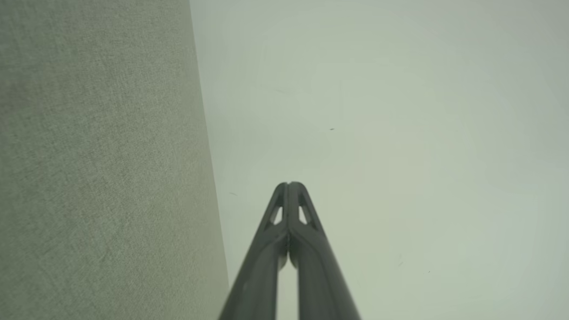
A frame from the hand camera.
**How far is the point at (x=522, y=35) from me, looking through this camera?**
19.1 in

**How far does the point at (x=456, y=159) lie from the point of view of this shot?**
23.0 in

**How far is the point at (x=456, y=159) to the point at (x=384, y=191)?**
6.8 in

